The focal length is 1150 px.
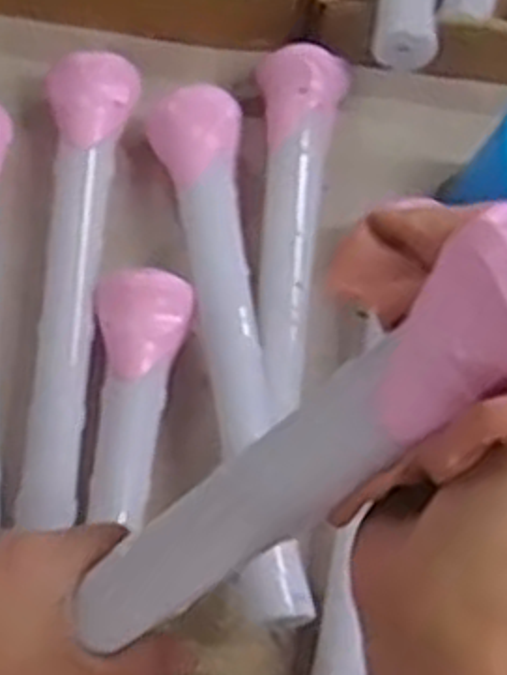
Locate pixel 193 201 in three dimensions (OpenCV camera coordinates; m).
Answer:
(-0.035, -0.078, 0.657)

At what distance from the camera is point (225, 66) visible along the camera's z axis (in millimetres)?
729

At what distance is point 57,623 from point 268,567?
19.5cm

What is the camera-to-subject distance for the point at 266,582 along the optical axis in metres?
0.547

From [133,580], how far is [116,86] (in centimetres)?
38.0

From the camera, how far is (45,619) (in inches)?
14.53

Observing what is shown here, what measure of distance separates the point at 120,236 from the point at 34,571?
0.342m

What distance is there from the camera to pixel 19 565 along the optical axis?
0.377 metres

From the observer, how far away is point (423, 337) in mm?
318

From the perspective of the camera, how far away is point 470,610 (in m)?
0.294

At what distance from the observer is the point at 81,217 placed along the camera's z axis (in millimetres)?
637

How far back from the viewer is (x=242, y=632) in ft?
1.942

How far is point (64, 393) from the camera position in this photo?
610 mm

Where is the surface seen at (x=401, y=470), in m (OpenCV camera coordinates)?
(0.040, 0.037, 0.321)

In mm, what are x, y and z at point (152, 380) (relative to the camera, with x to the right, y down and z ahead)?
(-54, 23, 609)
